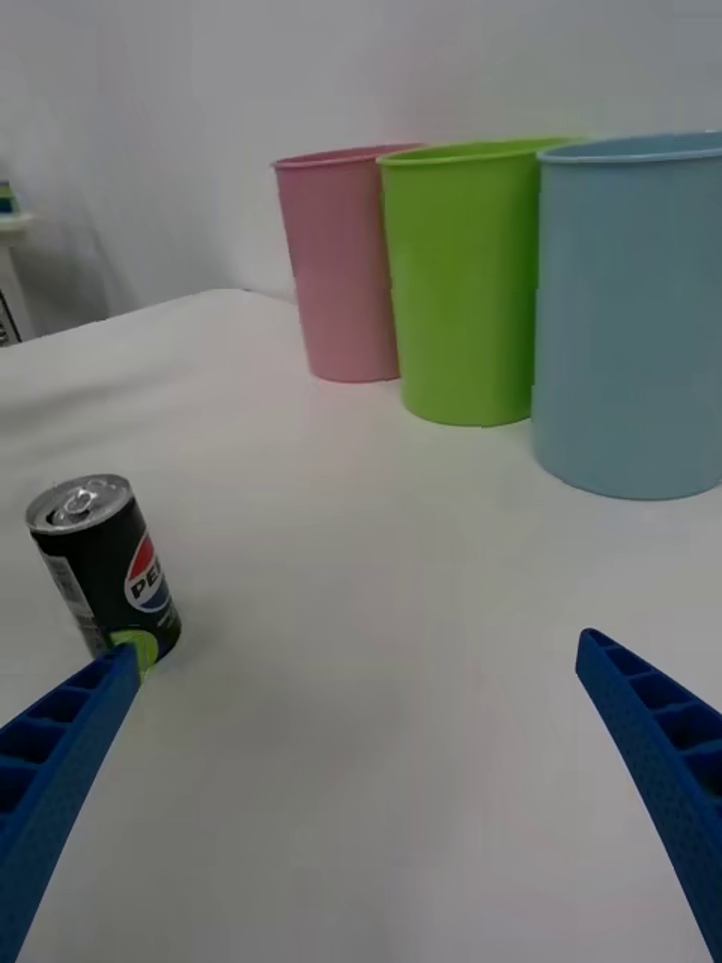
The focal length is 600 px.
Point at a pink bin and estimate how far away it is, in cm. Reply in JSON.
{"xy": [331, 215], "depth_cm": 56.4}
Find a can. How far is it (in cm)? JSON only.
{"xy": [98, 546], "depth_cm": 28.6}
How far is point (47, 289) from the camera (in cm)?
212.8
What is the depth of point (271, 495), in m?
0.477
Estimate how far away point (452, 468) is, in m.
0.483
